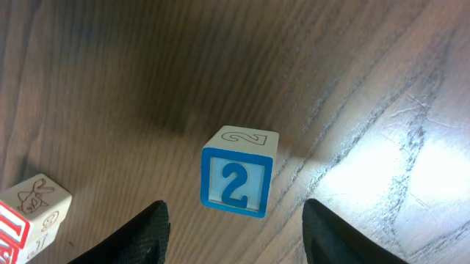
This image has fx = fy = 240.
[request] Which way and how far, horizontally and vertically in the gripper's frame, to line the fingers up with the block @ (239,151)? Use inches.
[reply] The gripper should go 0.1 inches right and 1.0 inches up.
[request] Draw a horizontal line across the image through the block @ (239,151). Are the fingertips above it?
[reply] No.
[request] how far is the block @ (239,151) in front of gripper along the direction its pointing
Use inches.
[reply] 0.3 inches along the approach axis.
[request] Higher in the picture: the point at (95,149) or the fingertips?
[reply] In the picture, the point at (95,149) appears higher than the fingertips.
